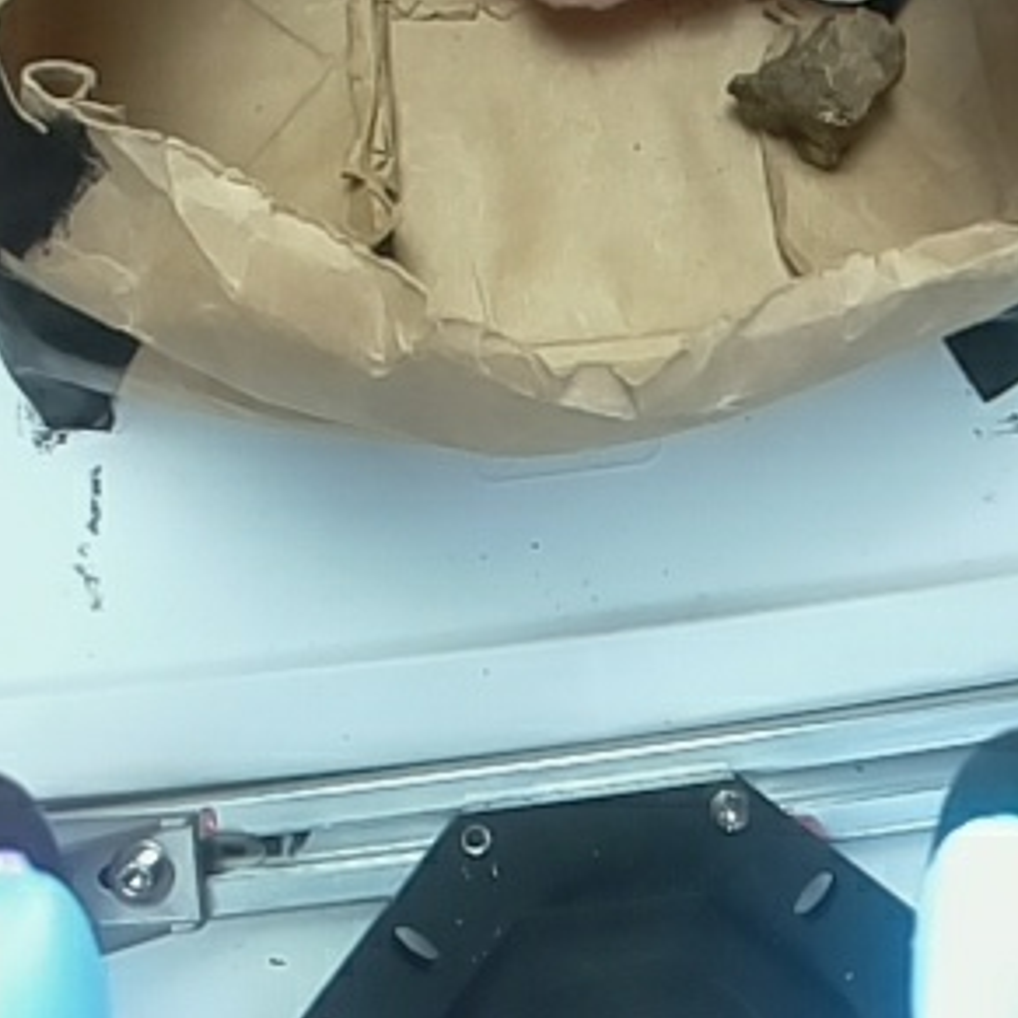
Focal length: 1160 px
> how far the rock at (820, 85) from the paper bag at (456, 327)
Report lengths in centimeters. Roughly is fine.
15
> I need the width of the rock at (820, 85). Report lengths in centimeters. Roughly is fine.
3
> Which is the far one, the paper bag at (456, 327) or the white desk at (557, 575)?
white desk
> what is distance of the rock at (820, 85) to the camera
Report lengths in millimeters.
266
